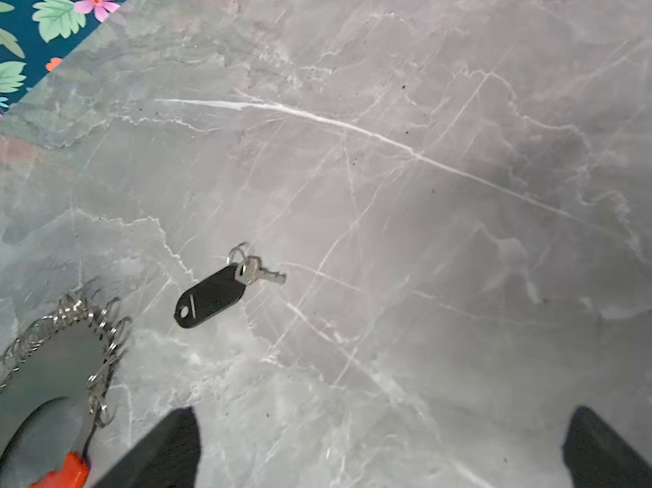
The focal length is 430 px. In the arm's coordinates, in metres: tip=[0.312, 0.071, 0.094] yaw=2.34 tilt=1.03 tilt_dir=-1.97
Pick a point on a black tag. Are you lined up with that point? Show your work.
Black tag: at (215, 294)
Where the gripper would land if lowered vertically: (496, 415)
Error right in the image ≈ -0.154 m
Error up in the image ≈ 0.056 m
Image right, in the arm's axes = (cos(yaw), sin(yaw)) = (cos(2.34), sin(2.34)) = (-0.696, 0.718)
Image up, in the arm's axes = (-sin(yaw), cos(yaw)) = (-0.718, -0.696)
Move = error right × image right + error up × image up = -0.154 × (-0.696, 0.718) + 0.056 × (-0.718, -0.696) = (0.067, -0.150) m
Target = tip + move = (0.312, 0.071) + (0.067, -0.150) = (0.379, -0.079) m
Length of the move = √(0.067² + (-0.150)²) = 0.164 m
Lined up (within 0.02 m)? 0.164 ≥ 0.02, so no
